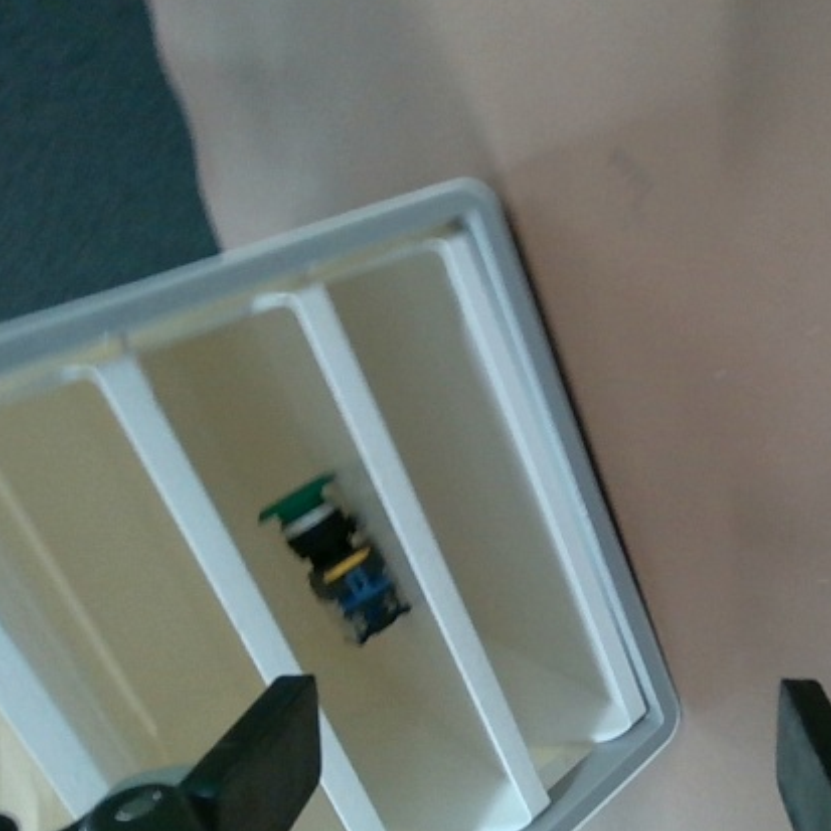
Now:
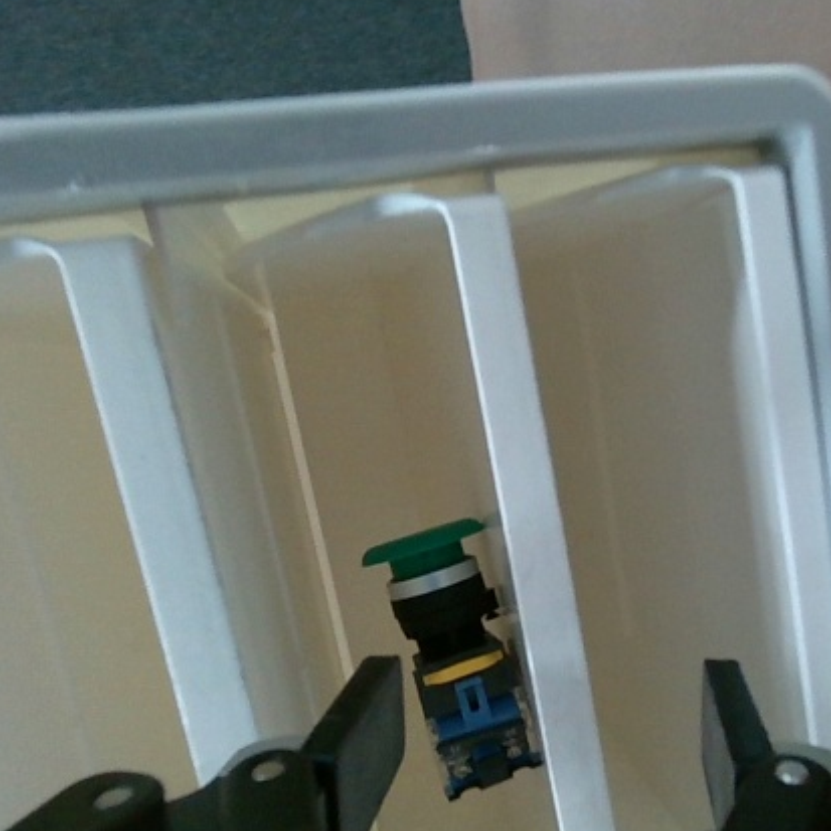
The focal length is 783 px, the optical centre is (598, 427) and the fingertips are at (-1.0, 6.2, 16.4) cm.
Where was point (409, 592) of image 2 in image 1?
[296, 532]
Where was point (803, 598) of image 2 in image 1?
[542, 484]
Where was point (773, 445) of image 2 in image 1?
[502, 392]
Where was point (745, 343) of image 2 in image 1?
[471, 335]
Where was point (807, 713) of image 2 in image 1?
[571, 577]
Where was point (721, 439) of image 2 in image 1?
[472, 394]
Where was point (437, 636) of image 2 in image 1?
[323, 552]
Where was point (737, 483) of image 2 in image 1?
[489, 420]
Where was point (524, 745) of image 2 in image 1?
[396, 601]
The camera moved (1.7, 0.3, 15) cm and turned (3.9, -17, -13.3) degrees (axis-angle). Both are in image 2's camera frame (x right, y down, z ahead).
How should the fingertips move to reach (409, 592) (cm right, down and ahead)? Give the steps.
In image 1: (296, 532)
Lens distortion: small
Corrected for the turn = (296, 532) rotated by (-3.9, 17, 13.3) degrees = (518, 535)
Disparity in x = 518 − 409 = 109 px
Pixels from centre = 518 − 598 = -80 px
Depth = (focal length × move right − pixels from centre × move ahead) / disparity = (783 × 1.7 − (-80) × 15) / 109 = (1331.1 − (-1200)) / 109 = 2531.1 / 109 = 23.2 cm
Right of the camera = (x − centre x) × depth / focal length = (409 − 598) × 23.2 / 783 = -5.6 cm
Down from the camera = (y − centre y) × depth / focal length = (592 − 427) × 23.2 / 783 = 4.9 cm
From the fingertips = (right, down, depth) − fingertips = (-5.6, 4.9, 23.2) − (-1.0, 6.2, 16.4) = (-4.6, -1.3, 6.8) cm
Between the fingers? no
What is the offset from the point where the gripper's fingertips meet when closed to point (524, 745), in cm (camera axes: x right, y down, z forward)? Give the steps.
In image 1: (396, 601)
Lens distortion: small
Corrected for the turn = (396, 601) rotated by (-3.9, 17, 13.3) degrees = (590, 626)
Disparity in y = 626 − 745 = -119 px
Pixels from centre = 626 − 427 = 199 px
Depth = (focal length × move down − pixels from centre × move ahead) / disparity = (783 × 0.3 − 199 × 15) / (-119) = (234.9 − 2985) / (-119) = -2750.1 / (-119) = 23.1 cm
Right of the camera = (x − centre x) × depth / focal length = (524 − 598) × 23.1 / 783 = -2.2 cm
Down from the camera = (y − centre y) × depth / focal length = (745 − 427) × 23.1 / 783 = 9.4 cm
From the fingertips = (right, down, depth) − fingertips = (-2.2, 9.4, 23.1) − (-1.0, 6.2, 16.4) = (-1.2, 3.2, 6.7) cm
Between the fingers? no
